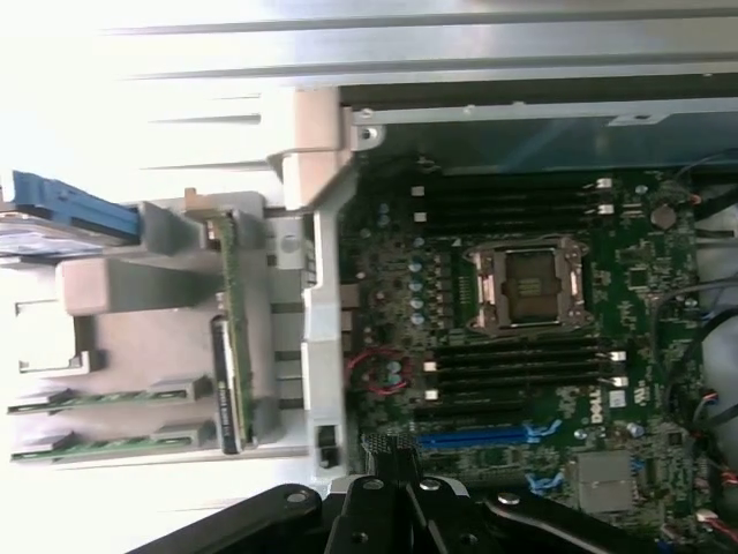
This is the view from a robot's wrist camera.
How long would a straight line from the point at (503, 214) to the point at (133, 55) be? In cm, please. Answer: 33.8
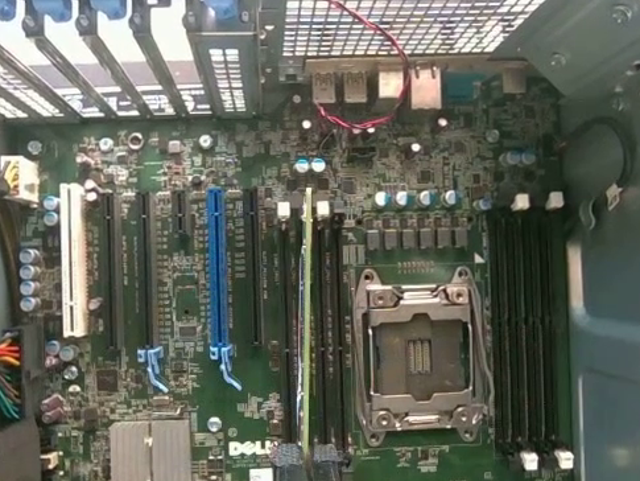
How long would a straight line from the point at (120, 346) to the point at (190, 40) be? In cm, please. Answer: 17.3
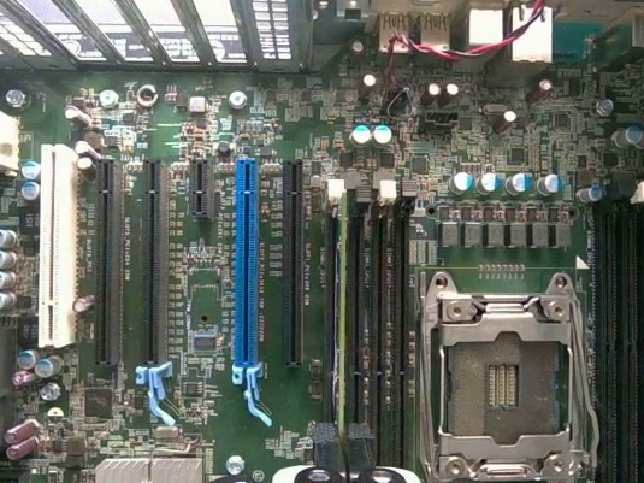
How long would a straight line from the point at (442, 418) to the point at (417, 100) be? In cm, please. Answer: 14.7
